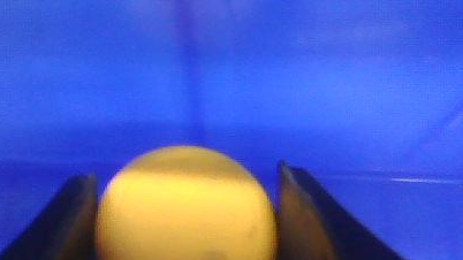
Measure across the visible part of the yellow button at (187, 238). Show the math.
Physical size ≈ 3.1 cm
Edges: (96, 238), (276, 238)
Size in pixels = 276 - 96 = 180 px
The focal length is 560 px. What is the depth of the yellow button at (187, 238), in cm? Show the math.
Distance = focal length × physical size / size in pixels = 560 × 3.1 / 180 = 9.6 cm
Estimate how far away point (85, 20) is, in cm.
10.0
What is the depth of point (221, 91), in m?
0.129
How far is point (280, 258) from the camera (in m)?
0.096
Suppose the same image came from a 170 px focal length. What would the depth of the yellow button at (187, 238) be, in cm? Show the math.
Distance = focal length × physical size / size in pixels = 170 × 3.1 / 180 = 2.9 cm
